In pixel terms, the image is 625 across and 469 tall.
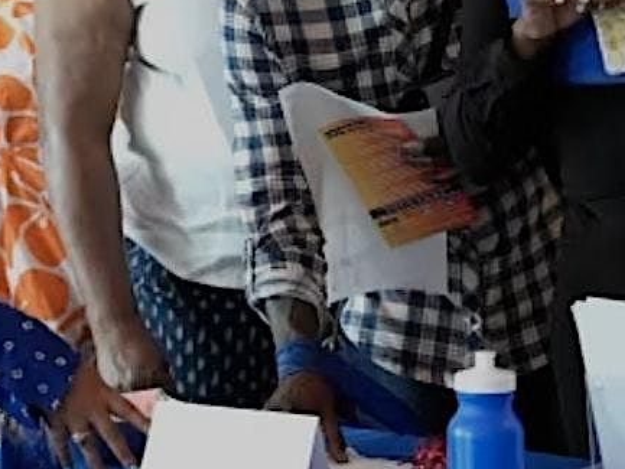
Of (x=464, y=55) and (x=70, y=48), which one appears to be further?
(x=70, y=48)

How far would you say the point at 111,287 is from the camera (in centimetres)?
531

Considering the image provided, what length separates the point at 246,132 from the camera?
479cm

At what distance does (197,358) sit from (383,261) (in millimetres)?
846

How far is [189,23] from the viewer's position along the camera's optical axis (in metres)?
5.29

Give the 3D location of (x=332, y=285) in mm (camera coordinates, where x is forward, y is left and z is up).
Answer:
(4680, -20, -50)

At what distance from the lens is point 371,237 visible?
4.66 metres

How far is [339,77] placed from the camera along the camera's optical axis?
15.8 feet

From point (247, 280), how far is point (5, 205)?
109 centimetres

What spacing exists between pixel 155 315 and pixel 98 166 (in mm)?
322

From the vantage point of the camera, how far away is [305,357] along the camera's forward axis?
15.4 ft

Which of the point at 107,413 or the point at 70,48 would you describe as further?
the point at 70,48

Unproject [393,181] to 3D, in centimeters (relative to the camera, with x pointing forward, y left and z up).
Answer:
(467, -8, 5)

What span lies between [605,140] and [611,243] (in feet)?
0.30

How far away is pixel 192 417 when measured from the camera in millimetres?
4039

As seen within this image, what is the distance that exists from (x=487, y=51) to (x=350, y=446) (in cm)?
56

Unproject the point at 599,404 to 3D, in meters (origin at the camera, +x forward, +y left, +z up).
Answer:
(3.89, -0.23, -0.14)

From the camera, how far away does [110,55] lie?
534 cm

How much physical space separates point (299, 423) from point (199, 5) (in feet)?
4.83

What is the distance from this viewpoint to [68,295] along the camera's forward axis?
5.87 m
